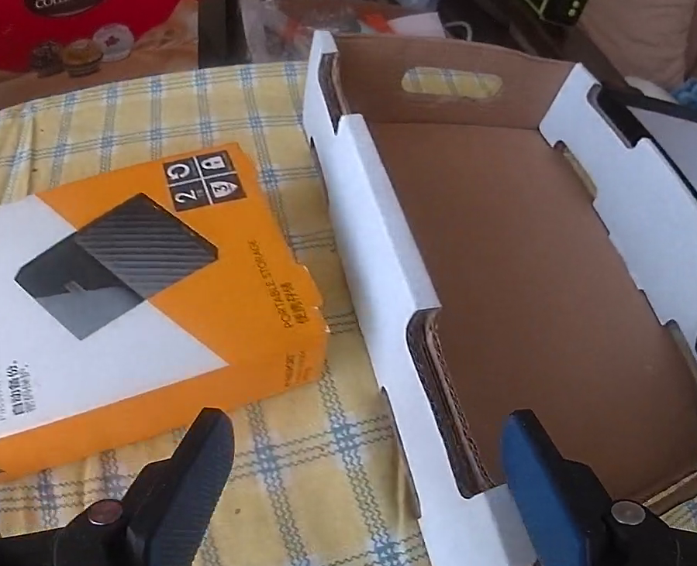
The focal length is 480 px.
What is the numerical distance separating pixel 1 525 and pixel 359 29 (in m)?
0.698

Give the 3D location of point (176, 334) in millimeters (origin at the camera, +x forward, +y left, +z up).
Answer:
(144, 54, -16)

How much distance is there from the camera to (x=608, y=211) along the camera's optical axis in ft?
0.874

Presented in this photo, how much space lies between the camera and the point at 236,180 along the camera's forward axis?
0.186 meters

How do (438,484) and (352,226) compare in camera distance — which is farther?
(352,226)

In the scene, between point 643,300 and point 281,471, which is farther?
point 643,300

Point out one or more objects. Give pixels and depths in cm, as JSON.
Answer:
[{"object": "orange hard-drive box", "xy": [123, 306], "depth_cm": 14.5}, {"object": "cardboard tray", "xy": [526, 276], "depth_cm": 23.4}]

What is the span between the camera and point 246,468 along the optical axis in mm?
162

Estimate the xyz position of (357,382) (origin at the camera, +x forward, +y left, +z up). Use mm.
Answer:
(187, -3, -39)

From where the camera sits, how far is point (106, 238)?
15.9cm

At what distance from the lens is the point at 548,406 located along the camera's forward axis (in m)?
0.192

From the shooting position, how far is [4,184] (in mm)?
214

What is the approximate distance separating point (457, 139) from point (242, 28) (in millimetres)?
441

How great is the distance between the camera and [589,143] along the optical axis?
274mm

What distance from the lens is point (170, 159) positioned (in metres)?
0.189

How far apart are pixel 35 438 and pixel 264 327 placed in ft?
0.280

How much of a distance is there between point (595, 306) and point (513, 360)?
6.8 cm

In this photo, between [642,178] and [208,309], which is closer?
[208,309]
